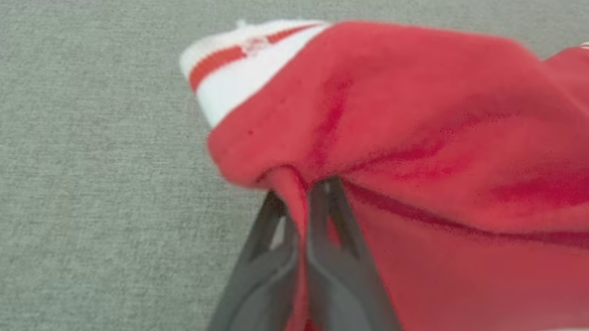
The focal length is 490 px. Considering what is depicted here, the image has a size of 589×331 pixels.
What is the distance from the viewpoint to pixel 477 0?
26.9 centimetres

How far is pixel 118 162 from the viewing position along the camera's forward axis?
166mm

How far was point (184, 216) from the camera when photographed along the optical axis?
0.503ft

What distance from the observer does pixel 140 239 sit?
0.147 meters

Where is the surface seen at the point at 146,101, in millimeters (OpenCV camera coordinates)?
(-57, -25, 187)

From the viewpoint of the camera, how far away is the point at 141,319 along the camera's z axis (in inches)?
5.18

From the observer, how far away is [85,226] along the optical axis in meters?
0.149

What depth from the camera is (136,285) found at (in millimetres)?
138

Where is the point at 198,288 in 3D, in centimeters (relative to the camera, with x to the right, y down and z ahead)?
(-2.7, 3.5, 13.8)

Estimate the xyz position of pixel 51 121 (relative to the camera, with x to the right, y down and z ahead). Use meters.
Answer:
(-0.089, -0.016, 0.178)

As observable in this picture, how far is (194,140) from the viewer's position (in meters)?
0.175

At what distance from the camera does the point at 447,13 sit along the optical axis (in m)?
0.253

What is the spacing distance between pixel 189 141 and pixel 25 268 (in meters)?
0.066
